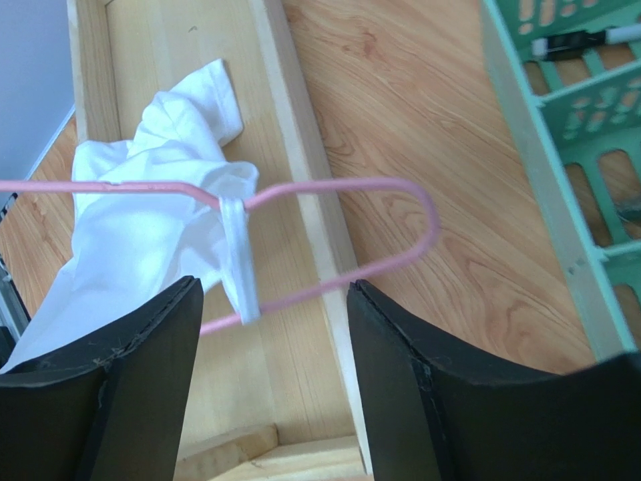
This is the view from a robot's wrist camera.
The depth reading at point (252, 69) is 40.8 cm.
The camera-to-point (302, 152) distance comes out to 31.5 cm.
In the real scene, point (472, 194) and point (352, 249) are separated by 9.5 cm, point to point.
